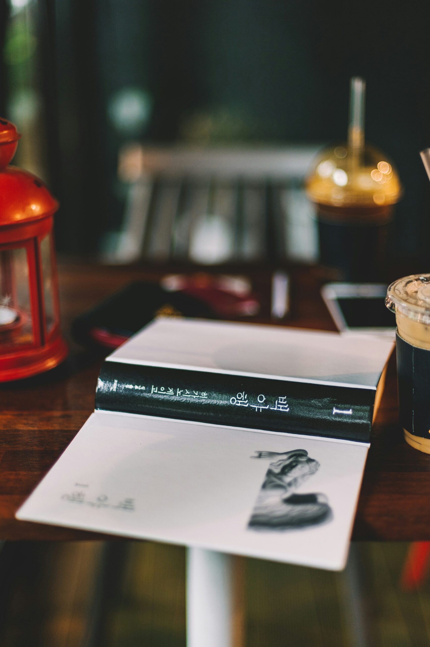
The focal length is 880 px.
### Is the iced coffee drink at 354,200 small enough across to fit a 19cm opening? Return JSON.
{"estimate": true}

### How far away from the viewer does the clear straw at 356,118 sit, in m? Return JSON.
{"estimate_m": 0.912}

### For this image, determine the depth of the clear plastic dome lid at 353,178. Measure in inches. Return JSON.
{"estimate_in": 35.4}

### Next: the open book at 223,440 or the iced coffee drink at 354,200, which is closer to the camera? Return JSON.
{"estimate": "open book"}

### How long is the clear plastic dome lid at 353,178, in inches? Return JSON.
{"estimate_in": 3.7}

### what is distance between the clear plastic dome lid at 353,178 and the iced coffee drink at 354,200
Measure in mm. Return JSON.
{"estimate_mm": 23}

